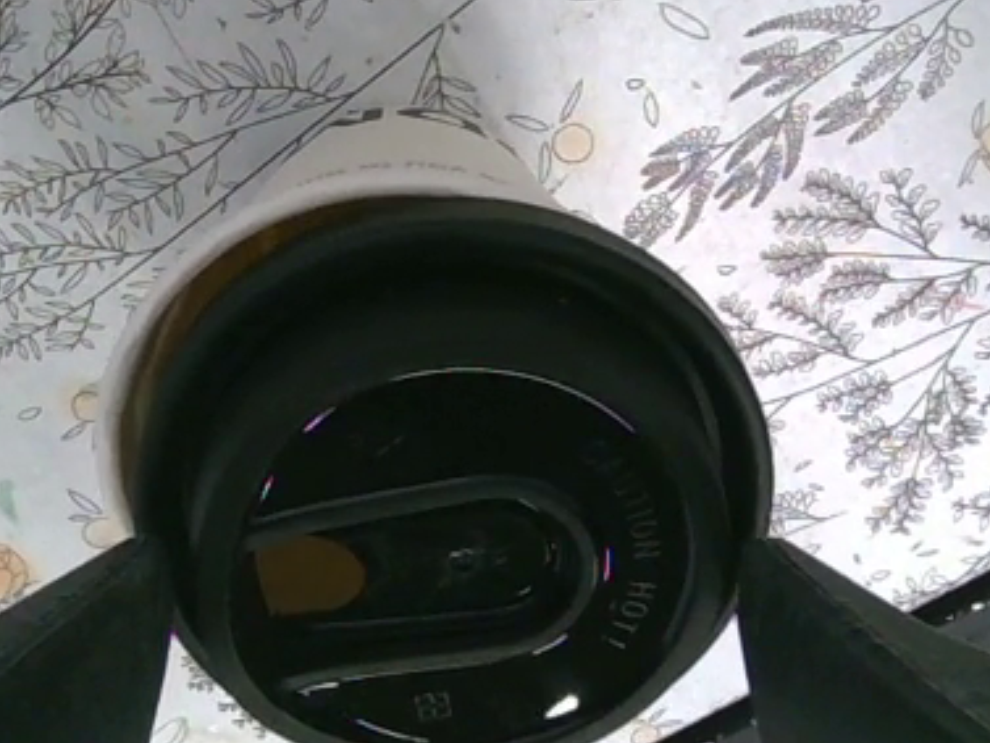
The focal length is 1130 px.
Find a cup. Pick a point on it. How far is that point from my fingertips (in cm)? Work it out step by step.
Where the fingertips would meet: pixel (461, 548), depth ≈ 14.9 cm
Cup: pixel (437, 460), depth ≈ 14.1 cm
Ahead = object depth - fingertip depth = 14.1 - 14.9 = -0.8 cm
Right of the fingertips ≈ -0.3 cm
Down from the fingertips ≈ -1.2 cm
Distance = √(ahead² + right² + down²) = √((-0.8)² + (-0.3)² + (-1.2)²) = 1.5 cm
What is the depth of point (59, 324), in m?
0.266
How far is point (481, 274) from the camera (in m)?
0.141
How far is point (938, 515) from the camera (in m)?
0.307
